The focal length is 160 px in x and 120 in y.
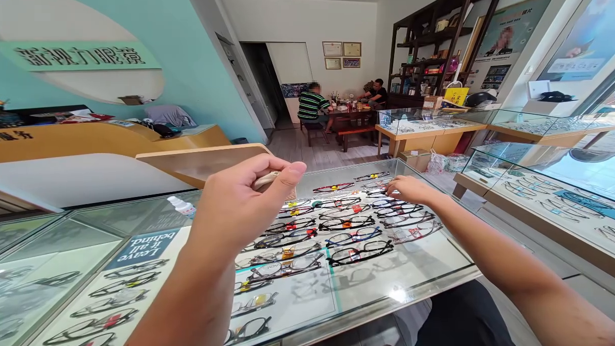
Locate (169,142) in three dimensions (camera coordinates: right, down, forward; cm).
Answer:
(-114.5, -35.9, 179.8)

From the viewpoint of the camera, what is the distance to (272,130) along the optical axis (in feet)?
13.031

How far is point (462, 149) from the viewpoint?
1600 millimetres

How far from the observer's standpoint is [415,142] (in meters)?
1.532

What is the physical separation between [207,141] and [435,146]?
240.0 cm

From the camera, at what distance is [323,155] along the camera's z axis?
2.429 m

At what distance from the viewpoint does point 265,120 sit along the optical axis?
3.426 meters

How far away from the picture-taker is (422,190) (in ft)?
1.066

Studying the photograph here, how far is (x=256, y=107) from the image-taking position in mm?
3173

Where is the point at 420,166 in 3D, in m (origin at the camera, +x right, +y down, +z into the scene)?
(1.306, -0.095, 1.606)

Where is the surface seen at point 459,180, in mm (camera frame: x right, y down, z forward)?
(895, 64, 755)

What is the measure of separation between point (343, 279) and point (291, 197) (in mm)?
358

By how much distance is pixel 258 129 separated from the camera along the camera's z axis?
9.706 ft

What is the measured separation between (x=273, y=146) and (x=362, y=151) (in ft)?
5.043

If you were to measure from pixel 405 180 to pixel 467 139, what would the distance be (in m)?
2.222

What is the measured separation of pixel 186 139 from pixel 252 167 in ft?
6.464

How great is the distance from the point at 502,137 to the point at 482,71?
95.3 centimetres

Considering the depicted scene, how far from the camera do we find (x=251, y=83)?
3.204 metres
